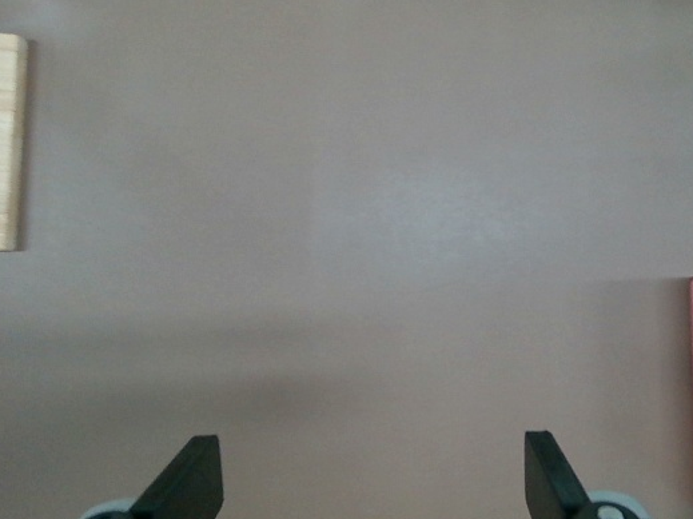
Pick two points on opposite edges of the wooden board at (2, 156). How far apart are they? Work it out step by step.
Physical size ≈ 23.5 cm
Opposite edges: (2, 35), (2, 250)
Size in the image = 250 − 35 = 215 px
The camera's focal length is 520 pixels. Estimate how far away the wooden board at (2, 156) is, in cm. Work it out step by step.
Depth = focal length × physical size / size in the image = 520 × 23.5 / 215 = 56.8 cm
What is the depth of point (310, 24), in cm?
60.7
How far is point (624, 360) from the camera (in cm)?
63.6
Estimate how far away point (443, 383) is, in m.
0.613
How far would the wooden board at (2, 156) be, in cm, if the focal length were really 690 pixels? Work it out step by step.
Depth = focal length × physical size / size in the image = 690 × 23.5 / 215 = 75.4 cm
